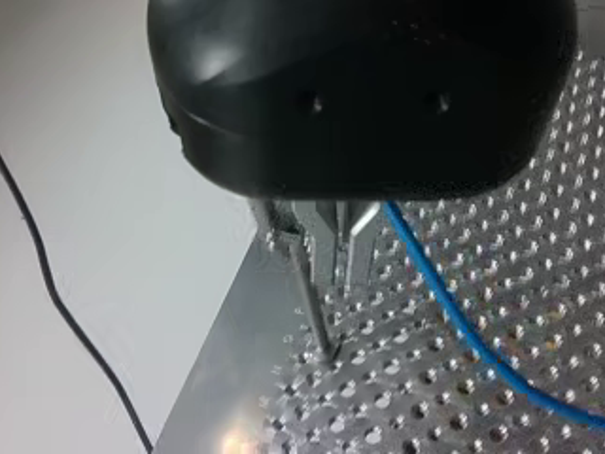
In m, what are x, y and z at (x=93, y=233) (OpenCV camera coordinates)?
(-0.151, 0.005, 0.415)

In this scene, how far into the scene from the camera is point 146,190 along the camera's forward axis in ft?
1.424

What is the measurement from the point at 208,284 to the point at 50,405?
119mm

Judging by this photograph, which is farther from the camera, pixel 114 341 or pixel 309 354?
pixel 114 341

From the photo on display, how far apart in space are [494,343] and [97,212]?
0.291 m

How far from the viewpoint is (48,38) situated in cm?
58.0

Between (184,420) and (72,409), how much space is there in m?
0.074

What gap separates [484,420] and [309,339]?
105 millimetres

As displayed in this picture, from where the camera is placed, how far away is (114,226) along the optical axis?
0.416m

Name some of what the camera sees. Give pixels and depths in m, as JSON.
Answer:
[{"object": "corner post", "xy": [314, 307], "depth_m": 0.288}]

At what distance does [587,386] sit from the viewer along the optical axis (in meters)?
0.300

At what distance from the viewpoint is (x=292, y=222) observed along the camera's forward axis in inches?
9.41

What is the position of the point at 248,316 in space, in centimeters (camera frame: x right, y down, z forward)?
(-3.3, 5.5, 35.2)

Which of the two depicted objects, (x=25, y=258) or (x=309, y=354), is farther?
(x=25, y=258)

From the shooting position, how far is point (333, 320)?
13.46 inches

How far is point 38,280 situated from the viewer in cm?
39.9

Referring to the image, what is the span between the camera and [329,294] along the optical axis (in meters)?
0.354

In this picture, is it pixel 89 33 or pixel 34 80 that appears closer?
pixel 34 80
